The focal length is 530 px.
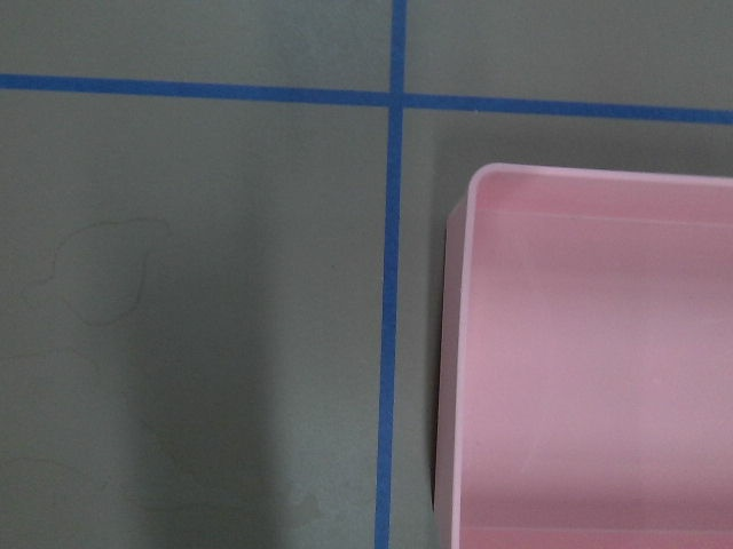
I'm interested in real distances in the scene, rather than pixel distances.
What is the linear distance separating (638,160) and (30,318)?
0.438m

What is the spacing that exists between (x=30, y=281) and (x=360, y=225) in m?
0.228

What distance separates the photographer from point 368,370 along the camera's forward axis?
1.216 ft

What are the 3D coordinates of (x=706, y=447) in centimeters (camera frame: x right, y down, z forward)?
(24.3, 12.6, 37.9)

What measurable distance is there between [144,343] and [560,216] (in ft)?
0.991

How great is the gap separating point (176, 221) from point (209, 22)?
5.47 inches

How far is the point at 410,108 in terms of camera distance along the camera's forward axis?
0.371m

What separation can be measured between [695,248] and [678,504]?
184 millimetres

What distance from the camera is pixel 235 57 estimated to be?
14.37 inches

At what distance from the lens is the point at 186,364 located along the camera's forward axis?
1.197ft

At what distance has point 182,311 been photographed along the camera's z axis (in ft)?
1.196

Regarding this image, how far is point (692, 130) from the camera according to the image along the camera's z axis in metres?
0.381

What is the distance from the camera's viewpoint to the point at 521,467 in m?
0.373

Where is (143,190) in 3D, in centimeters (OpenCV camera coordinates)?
(-15.3, -5.6, 36.3)

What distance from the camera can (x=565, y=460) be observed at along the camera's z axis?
0.374m

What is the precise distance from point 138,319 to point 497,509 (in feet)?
0.929

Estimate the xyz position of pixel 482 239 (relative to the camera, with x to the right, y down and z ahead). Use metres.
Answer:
(0.081, -0.023, 0.372)

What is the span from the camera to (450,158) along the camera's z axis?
0.373 m
